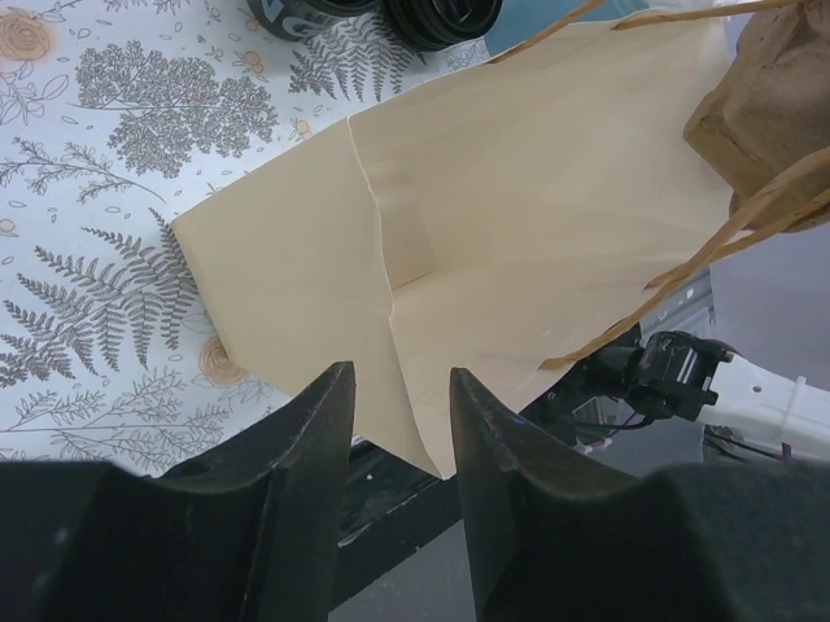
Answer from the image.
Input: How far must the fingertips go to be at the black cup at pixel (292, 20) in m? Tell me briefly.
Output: 0.307 m.
